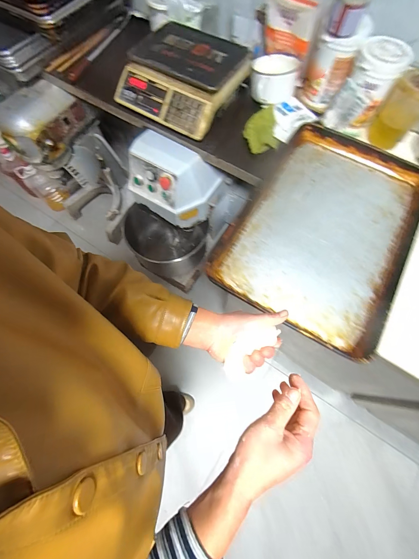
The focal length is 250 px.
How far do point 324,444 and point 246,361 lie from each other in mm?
1281

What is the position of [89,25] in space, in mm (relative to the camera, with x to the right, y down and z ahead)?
(-425, -901, 891)

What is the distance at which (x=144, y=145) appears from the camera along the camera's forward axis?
2.711 ft

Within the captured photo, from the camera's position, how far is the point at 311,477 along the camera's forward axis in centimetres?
123.8

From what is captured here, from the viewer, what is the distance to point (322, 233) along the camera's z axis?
0.664 metres

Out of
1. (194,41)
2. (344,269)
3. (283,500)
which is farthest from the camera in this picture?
(283,500)

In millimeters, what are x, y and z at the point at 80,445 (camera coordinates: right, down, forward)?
(-88, 114, 169)

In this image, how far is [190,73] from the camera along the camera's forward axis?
0.735 meters

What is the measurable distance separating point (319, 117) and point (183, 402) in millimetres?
1293

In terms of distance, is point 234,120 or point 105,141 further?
point 105,141

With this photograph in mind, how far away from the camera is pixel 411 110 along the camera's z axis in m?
0.672

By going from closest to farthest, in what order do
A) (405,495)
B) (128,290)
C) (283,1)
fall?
1. (128,290)
2. (283,1)
3. (405,495)

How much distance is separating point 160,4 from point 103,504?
1327 mm

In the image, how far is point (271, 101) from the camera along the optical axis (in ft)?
2.619

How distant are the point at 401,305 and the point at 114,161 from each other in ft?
4.669

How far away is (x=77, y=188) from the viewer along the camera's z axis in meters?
1.681

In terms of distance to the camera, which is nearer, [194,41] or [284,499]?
[194,41]

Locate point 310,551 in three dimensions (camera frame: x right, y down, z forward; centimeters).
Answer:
(46.1, 124.4, 110.8)

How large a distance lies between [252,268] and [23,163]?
59.29 inches

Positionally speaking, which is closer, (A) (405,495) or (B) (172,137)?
(B) (172,137)

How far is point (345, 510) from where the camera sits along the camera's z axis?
1.149 m

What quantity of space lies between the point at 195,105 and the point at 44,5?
0.556 metres

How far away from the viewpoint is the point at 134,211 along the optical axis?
1.160 meters
